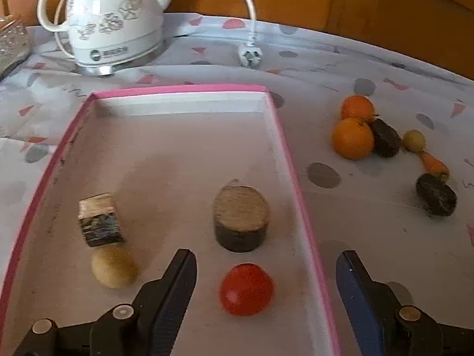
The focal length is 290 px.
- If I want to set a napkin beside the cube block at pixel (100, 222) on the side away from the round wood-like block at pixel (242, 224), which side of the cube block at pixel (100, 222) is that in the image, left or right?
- left
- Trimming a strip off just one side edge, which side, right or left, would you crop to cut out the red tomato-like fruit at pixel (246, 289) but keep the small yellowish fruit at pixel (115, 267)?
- right
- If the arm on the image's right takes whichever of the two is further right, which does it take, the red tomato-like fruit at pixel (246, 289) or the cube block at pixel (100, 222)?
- the red tomato-like fruit
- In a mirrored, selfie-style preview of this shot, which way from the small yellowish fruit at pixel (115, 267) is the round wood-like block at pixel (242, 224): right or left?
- left
